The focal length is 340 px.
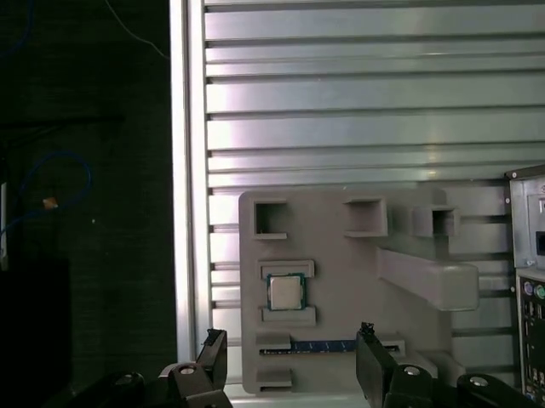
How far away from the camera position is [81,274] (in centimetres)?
119.2

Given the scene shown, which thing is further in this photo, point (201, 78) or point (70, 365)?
point (70, 365)

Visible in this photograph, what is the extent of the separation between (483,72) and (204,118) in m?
0.308

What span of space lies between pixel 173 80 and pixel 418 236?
31.0 cm

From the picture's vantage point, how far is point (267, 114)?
36.3cm

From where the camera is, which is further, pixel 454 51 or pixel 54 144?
pixel 54 144

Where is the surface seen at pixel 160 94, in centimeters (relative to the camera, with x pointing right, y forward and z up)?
(-41.1, 122.5, 41.5)

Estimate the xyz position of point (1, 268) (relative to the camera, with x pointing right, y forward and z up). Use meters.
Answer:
(-0.772, 0.946, -0.171)

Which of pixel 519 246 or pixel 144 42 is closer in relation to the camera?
pixel 519 246

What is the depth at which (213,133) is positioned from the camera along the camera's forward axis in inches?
14.21

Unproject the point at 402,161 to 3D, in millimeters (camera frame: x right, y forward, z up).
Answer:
(139, 361, 50)

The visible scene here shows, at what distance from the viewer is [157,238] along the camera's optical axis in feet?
3.944

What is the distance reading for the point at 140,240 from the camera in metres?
1.201

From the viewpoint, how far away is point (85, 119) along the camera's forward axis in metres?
1.184

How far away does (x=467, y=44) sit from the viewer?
0.366 meters

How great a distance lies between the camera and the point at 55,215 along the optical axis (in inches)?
47.29

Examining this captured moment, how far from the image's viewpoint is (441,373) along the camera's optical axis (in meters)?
0.326

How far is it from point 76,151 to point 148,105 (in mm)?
311

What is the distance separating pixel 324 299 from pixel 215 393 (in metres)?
0.271

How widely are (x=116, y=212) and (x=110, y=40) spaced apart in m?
0.638

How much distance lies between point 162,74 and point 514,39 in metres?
1.135
